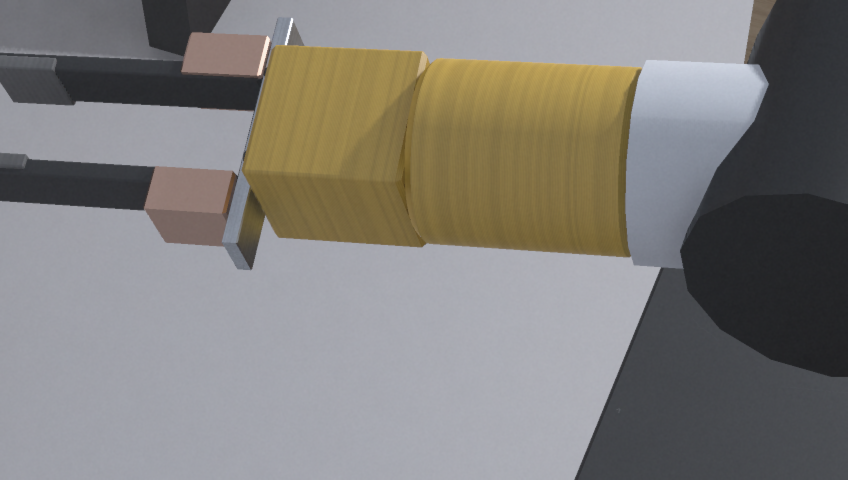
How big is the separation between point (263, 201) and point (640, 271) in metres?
1.514

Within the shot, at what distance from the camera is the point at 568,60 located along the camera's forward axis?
2406 mm

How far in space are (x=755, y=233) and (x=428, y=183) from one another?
11.2 centimetres

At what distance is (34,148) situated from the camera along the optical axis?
92.05 inches

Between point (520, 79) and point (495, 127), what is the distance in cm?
2.1

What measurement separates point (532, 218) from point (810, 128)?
9.9cm

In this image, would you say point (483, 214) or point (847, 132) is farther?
point (483, 214)

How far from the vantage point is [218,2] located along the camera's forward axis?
242.8 centimetres

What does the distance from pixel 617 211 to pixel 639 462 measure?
36.5cm

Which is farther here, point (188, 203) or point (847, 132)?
point (188, 203)

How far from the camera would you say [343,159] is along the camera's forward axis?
0.717m

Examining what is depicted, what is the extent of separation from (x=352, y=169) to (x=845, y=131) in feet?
0.539

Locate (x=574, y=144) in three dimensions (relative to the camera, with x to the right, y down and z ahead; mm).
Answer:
(49, -31, 695)

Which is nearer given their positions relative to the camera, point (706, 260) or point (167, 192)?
point (706, 260)

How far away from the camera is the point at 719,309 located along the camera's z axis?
2.301ft

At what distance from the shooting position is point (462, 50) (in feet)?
7.930

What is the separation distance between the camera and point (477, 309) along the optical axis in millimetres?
2199

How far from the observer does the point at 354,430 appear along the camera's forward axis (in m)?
2.113

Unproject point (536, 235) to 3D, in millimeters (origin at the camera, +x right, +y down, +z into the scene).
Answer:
(37, -2, 712)

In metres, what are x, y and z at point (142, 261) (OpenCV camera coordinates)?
(-0.295, 0.023, 2.243)

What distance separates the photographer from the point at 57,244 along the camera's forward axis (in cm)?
225.8
